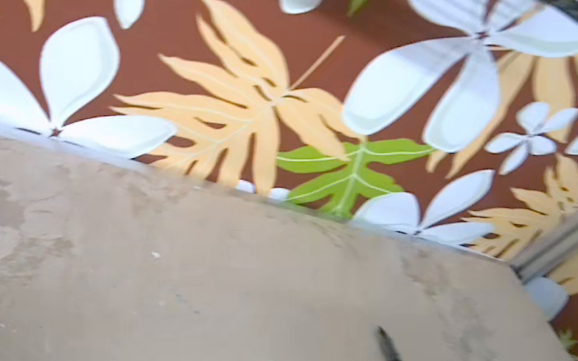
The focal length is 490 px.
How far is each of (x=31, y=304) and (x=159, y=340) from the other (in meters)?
0.095

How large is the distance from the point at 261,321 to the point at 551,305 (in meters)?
0.578

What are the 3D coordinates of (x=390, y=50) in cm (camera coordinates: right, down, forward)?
(8.8, -11.0, 52.2)

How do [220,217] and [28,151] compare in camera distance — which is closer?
[28,151]

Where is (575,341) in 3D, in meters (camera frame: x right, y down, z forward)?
(0.395, 0.223, 0.790)

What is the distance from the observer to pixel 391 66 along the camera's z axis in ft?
1.755

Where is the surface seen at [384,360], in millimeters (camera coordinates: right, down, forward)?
(87, 161, 480)

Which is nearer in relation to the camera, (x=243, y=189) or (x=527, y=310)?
(x=243, y=189)

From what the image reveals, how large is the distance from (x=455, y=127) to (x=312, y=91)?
18.7 cm

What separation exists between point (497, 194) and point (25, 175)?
0.595 metres

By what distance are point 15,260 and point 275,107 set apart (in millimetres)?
295

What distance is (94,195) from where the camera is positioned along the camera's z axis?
0.404m

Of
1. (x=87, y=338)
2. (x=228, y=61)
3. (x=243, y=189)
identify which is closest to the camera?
(x=87, y=338)

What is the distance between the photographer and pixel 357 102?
21.69 inches

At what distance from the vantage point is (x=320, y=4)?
0.465 m

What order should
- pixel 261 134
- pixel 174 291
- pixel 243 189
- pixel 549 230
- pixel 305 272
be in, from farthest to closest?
pixel 549 230, pixel 243 189, pixel 261 134, pixel 305 272, pixel 174 291

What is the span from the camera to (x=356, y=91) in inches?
21.28

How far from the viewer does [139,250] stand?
0.391 m

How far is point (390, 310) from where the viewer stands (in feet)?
1.776

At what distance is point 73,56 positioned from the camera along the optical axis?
16.27 inches

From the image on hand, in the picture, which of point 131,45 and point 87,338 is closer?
point 87,338

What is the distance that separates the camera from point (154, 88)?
1.511 ft

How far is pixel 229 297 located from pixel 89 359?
0.471 ft
